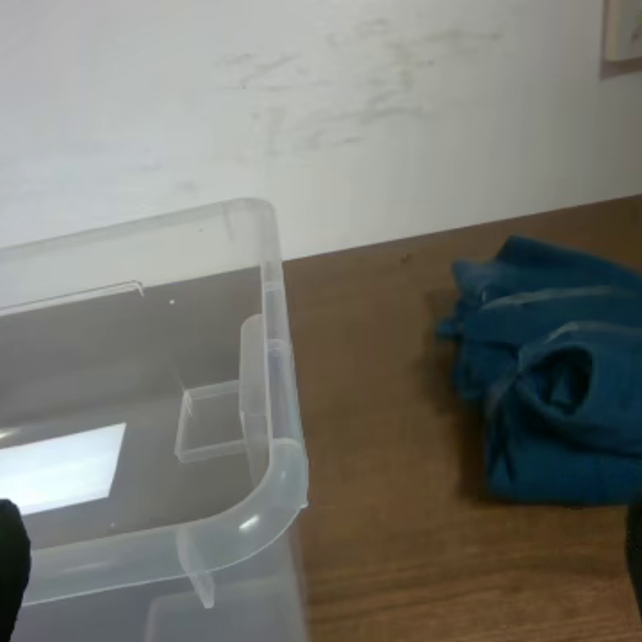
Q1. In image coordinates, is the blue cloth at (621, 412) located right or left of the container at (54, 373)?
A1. right

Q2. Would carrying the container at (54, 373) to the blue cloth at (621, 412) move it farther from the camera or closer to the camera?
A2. closer

